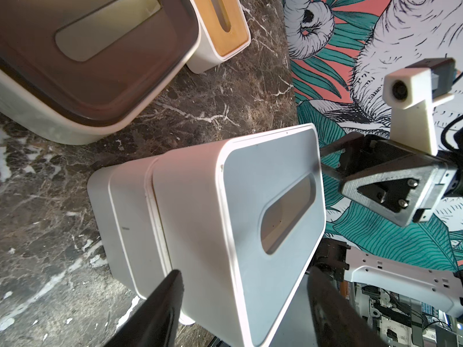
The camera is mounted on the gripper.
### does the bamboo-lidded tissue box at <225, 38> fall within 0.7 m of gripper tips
yes

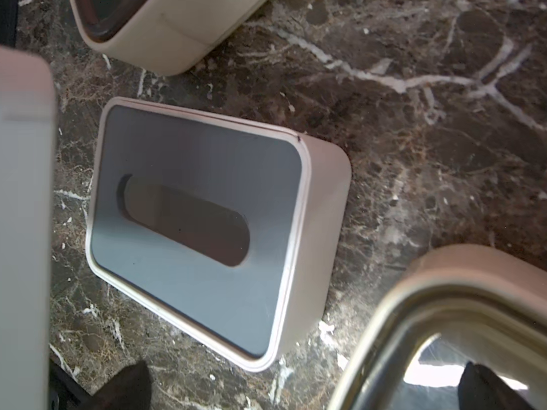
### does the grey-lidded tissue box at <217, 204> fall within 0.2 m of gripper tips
yes

